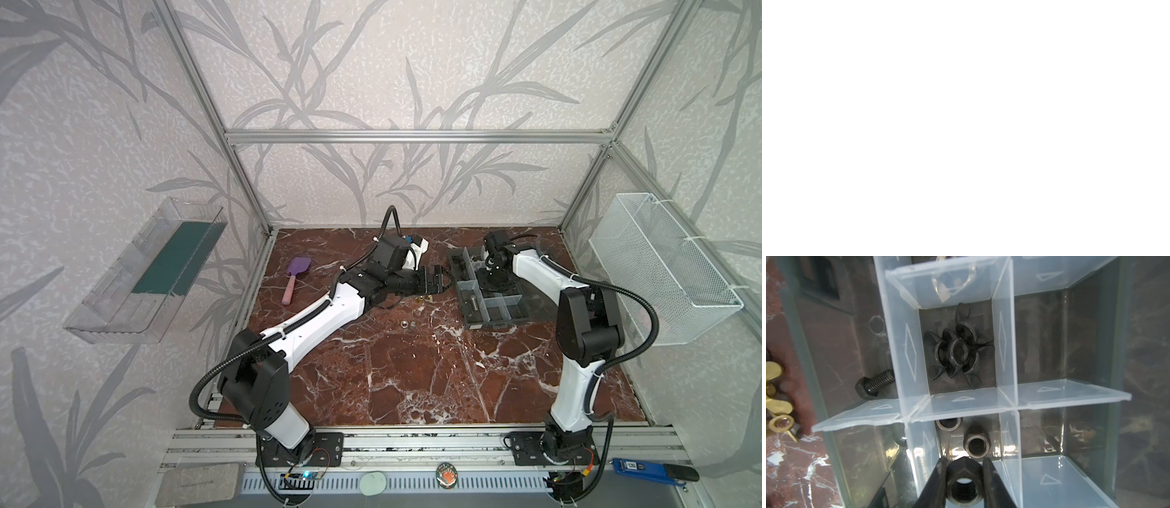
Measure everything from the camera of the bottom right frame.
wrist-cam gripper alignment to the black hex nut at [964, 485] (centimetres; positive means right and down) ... [0.2, 0.6]
